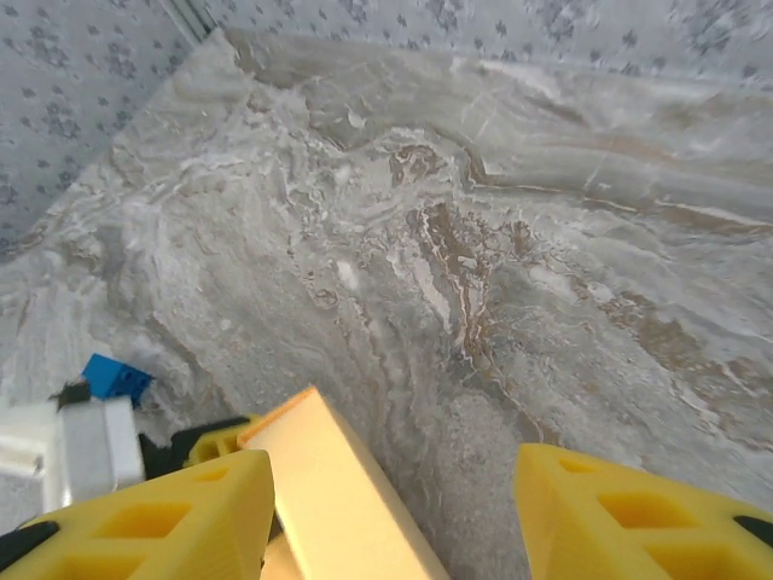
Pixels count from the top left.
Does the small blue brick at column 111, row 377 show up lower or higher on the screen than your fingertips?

Higher.

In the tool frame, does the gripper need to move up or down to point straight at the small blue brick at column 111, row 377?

Down.

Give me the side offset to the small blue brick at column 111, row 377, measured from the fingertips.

Left 0.218 m.

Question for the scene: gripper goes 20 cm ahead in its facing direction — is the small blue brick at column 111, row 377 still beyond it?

Yep.

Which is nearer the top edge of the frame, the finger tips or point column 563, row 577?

The finger tips.

